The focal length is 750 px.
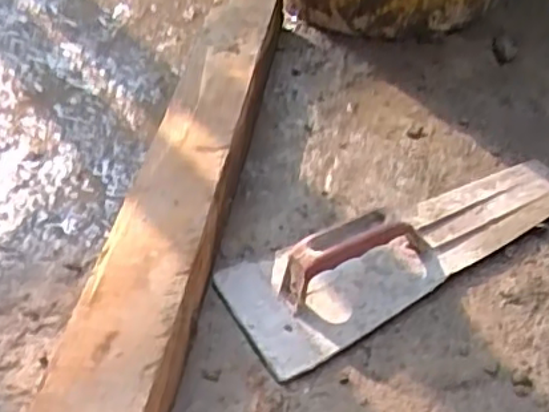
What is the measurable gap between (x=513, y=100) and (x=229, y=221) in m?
0.302

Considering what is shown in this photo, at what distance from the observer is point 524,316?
0.530 metres

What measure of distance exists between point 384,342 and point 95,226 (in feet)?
0.851

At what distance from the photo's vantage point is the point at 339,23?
805 mm

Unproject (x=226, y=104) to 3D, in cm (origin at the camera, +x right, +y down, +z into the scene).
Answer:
(-4.0, -8.6, 63.3)

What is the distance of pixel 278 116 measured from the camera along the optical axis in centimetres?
70.3

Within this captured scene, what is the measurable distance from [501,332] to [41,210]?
1.260 feet

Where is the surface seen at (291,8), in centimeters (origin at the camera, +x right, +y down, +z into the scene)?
(1.9, -21.9, 83.2)

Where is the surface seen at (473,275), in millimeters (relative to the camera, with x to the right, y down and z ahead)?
(149, 52, 560)

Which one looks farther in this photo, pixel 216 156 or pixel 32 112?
pixel 32 112

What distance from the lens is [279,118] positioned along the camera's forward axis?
699mm

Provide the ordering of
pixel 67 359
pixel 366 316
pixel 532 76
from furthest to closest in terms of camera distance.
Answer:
1. pixel 532 76
2. pixel 366 316
3. pixel 67 359

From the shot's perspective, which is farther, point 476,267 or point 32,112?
point 32,112

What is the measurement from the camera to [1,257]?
0.604 metres

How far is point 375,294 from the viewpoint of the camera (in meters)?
0.544

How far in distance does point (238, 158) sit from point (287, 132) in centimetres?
6.8

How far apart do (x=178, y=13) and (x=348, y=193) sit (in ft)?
1.247

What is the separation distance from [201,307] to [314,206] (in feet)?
0.432

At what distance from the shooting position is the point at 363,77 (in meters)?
0.762

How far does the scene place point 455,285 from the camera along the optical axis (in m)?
0.553

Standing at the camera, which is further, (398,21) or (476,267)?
(398,21)

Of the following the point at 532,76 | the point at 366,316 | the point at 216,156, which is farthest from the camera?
the point at 532,76

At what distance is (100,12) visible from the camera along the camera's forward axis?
2.919 feet
